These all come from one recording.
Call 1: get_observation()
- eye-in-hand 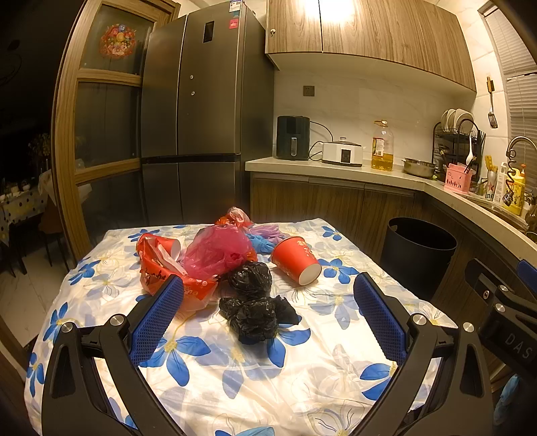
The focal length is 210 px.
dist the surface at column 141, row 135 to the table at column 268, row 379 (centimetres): 141.9
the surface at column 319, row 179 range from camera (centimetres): 102.6
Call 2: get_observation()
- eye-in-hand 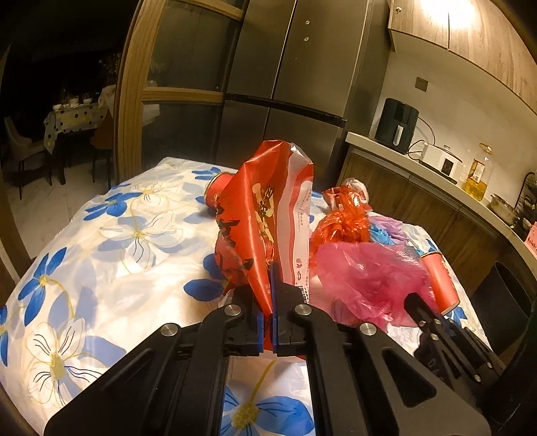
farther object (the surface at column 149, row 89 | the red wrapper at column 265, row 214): surface at column 149, row 89
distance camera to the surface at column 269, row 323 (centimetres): 7.7
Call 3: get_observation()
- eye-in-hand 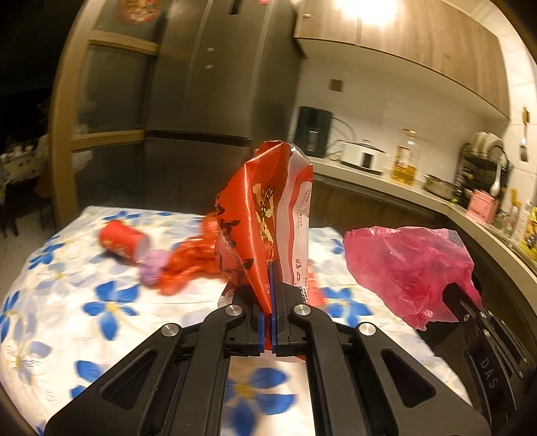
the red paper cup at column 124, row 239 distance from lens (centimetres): 28.1
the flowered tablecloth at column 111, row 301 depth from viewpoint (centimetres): 21.1
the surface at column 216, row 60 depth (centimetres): 73.8
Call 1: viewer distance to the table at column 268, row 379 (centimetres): 19.8
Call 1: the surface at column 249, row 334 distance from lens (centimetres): 23.7
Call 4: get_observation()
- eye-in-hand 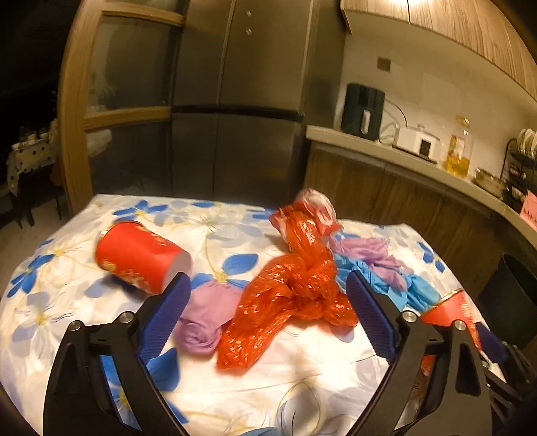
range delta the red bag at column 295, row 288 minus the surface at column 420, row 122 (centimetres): -75.4
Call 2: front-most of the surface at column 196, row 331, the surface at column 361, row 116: surface at column 196, row 331
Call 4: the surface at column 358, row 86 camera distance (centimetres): 85.1
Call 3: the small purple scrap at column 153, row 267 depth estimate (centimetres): 26.6
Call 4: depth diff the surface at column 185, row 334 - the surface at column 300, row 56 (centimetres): -42.7
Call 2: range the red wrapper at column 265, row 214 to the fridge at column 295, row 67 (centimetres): 92.8
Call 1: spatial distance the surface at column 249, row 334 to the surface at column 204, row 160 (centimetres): 95.4
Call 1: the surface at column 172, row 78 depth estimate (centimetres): 89.6
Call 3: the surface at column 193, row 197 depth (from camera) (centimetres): 102.3
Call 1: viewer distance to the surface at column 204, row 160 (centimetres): 101.6
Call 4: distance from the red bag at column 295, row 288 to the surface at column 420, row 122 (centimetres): 136.0
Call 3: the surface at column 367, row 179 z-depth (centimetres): 82.5
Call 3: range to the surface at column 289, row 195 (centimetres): 16.1
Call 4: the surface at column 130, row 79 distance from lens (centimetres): 71.0
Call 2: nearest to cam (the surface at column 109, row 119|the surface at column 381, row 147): surface at column 381, row 147
